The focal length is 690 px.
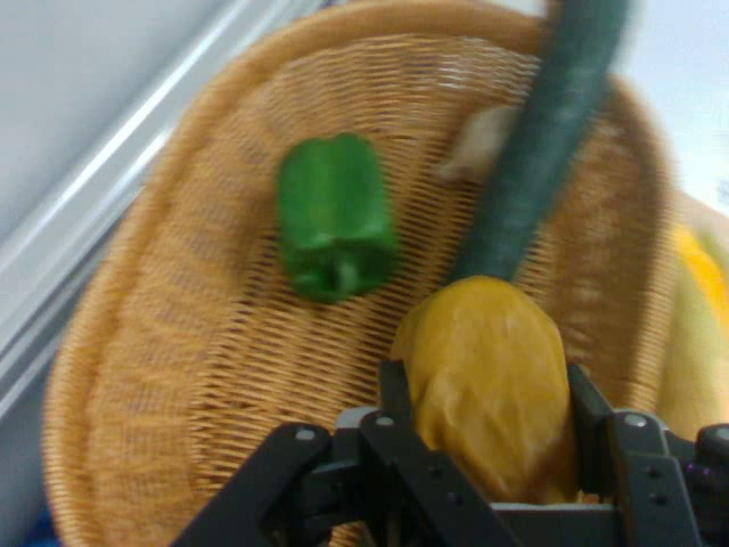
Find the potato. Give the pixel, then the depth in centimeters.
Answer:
(489, 389), 15.9 centimeters

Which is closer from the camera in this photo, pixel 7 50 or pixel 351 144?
pixel 351 144

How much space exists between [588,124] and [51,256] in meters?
0.347

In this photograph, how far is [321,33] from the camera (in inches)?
16.14

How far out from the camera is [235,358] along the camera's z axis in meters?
0.392

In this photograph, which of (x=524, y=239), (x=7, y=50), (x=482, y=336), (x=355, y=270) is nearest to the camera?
(x=482, y=336)

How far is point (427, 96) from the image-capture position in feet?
1.447

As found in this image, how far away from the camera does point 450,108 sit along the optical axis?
1.438 ft

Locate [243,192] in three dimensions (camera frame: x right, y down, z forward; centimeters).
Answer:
(-7.4, -4.9, 42.0)

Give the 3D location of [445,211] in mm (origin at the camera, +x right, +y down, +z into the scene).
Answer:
(49, -38, 420)

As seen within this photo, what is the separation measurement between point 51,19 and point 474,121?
293 millimetres

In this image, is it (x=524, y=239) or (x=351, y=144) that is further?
(x=351, y=144)

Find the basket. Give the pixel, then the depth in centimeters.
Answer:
(172, 376), 37.7 centimeters

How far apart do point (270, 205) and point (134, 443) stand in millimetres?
158

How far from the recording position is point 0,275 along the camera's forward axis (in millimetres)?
455

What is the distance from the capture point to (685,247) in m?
0.376

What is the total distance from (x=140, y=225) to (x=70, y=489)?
0.133 metres

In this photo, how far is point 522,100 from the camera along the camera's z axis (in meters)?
0.350

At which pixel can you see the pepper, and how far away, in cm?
[335, 218], 35.4 cm

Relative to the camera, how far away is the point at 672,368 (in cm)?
34.5
